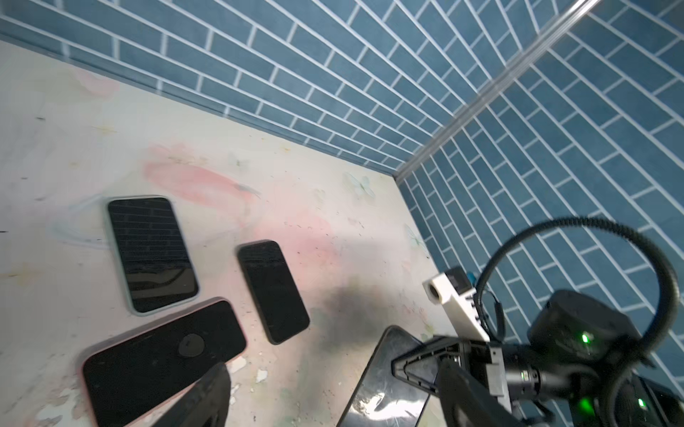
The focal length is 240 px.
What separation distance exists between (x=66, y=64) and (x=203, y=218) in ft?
0.99

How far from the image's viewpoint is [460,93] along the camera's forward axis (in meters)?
0.71

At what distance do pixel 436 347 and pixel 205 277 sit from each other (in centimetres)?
30.9

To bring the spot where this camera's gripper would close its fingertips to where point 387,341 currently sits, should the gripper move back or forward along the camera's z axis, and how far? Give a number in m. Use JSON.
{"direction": "forward", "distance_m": 0.173}

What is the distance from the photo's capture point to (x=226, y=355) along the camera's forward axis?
0.30m

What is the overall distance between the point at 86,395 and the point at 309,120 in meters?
0.60

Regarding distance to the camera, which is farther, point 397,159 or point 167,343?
point 397,159

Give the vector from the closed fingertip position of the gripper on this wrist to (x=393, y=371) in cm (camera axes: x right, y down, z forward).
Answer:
(6.6, 8.7, 16.2)

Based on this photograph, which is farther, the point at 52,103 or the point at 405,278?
the point at 405,278

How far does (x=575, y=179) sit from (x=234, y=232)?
772 mm

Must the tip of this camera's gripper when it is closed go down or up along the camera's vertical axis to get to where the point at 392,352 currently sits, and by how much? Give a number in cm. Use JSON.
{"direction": "down", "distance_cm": 7.2}

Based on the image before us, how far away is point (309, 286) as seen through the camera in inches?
17.06

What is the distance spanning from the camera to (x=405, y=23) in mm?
501

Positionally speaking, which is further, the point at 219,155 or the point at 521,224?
the point at 521,224

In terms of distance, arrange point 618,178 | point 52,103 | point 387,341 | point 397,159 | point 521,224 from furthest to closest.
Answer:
point 397,159, point 521,224, point 618,178, point 52,103, point 387,341

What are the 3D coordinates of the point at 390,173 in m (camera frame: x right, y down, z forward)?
(0.223, -0.218, 0.932)

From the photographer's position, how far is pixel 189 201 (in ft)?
1.24

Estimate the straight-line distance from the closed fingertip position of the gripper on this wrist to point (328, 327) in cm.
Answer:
33.7

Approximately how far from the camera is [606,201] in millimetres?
532

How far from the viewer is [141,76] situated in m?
0.44

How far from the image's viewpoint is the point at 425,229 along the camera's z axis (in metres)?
0.87

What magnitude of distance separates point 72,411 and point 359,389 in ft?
0.87

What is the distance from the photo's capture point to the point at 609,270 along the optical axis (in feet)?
1.72

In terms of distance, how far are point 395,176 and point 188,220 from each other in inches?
30.08

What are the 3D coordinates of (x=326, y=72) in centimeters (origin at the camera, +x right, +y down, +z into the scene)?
(-1.6, -33.7, 53.7)

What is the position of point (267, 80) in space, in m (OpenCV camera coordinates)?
(-0.141, -0.307, 0.513)

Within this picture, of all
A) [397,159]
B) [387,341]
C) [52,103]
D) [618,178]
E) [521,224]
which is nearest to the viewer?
[387,341]
